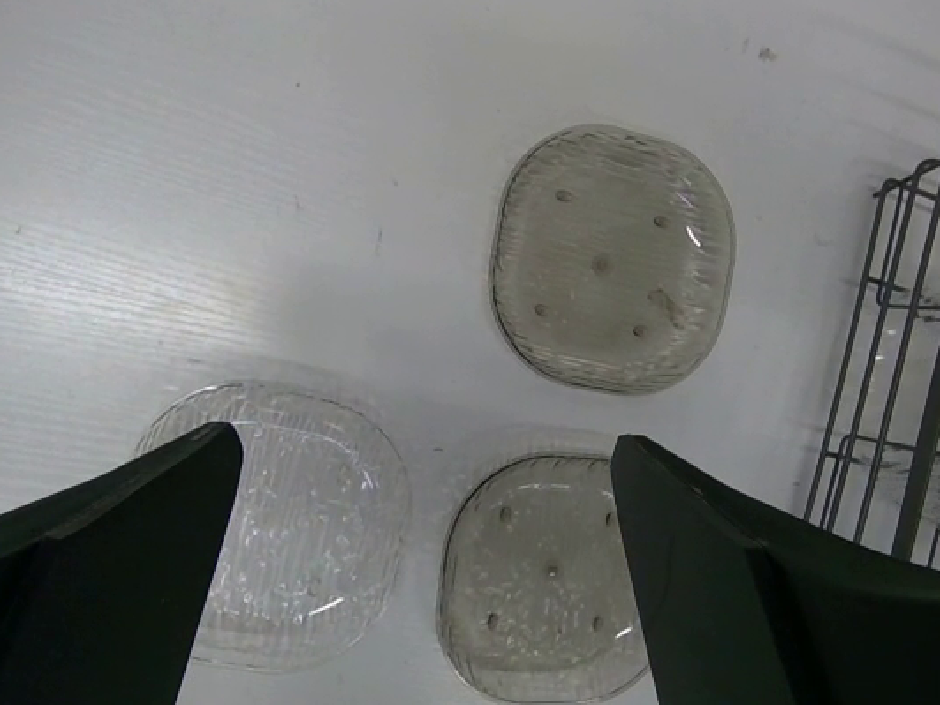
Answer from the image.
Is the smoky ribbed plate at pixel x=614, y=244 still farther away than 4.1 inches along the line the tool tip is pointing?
yep
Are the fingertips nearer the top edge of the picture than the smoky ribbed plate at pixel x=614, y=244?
nope
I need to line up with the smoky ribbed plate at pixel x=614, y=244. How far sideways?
right: 3.9 inches
